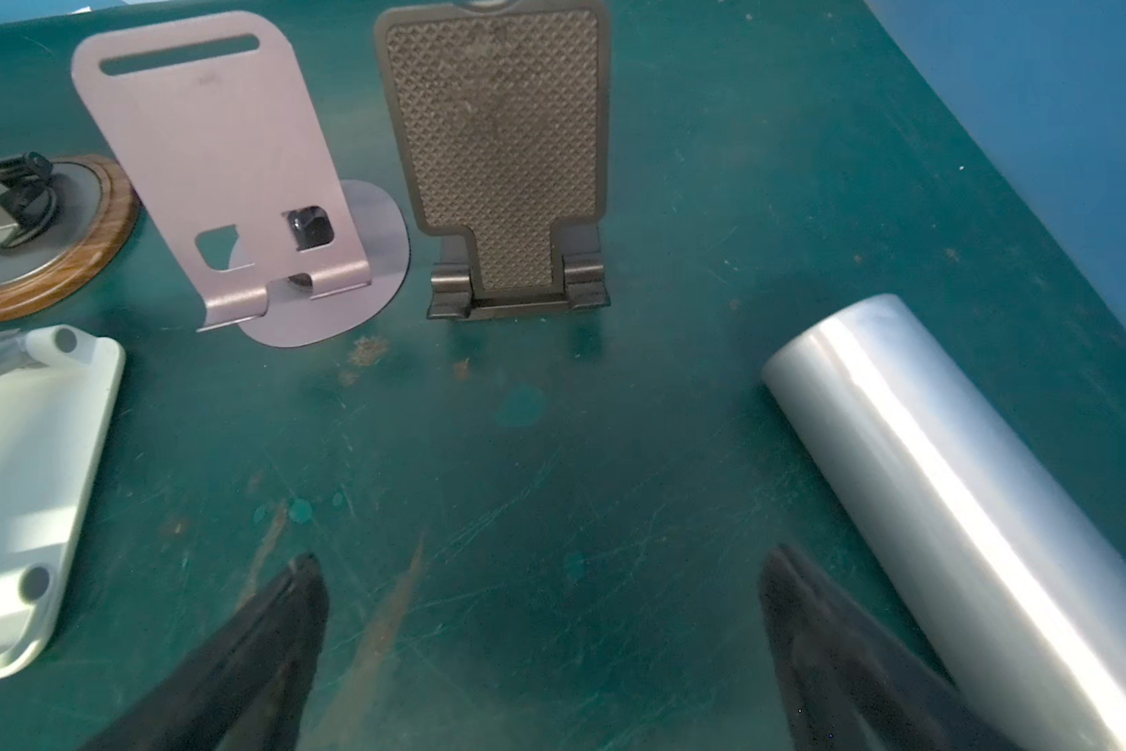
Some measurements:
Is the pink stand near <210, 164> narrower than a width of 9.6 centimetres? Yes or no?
yes

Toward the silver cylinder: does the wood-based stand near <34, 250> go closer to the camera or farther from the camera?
closer

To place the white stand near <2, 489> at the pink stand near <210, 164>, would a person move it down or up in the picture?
up

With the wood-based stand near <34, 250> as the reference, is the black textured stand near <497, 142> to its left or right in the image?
right

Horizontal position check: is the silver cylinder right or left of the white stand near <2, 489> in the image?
right

